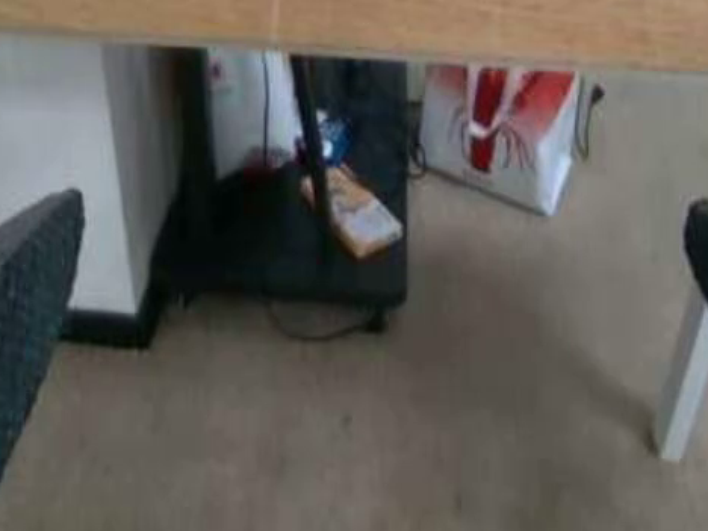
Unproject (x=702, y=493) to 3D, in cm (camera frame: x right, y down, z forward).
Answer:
(46.9, 22.9, 103.0)

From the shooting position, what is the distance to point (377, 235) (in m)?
1.22

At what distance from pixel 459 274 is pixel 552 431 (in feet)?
0.97

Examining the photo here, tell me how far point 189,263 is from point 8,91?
34.7 cm

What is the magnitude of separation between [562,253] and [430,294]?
270mm

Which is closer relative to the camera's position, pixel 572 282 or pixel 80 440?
pixel 80 440

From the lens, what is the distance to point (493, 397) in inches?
44.62

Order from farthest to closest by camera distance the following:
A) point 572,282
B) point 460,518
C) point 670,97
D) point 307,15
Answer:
point 670,97 → point 572,282 → point 460,518 → point 307,15

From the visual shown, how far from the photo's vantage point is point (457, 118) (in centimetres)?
143.3

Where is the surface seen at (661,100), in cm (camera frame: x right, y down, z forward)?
(73.6, -29.8, 176.8)

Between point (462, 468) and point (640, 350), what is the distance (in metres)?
0.37

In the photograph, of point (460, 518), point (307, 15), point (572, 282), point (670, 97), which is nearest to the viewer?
point (307, 15)

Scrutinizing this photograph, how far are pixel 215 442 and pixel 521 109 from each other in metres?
0.72

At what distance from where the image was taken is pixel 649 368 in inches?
46.66

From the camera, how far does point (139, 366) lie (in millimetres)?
1138

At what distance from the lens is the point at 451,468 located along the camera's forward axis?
3.432ft

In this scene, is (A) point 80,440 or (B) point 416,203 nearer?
(A) point 80,440

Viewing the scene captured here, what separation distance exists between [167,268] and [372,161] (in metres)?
0.43

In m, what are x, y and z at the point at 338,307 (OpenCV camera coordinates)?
(-0.028, 0.052, 1.245)

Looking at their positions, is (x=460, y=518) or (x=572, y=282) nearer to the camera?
(x=460, y=518)

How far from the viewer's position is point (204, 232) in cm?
119.5

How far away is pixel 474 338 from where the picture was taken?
121.4 cm

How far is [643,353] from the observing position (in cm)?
121.0
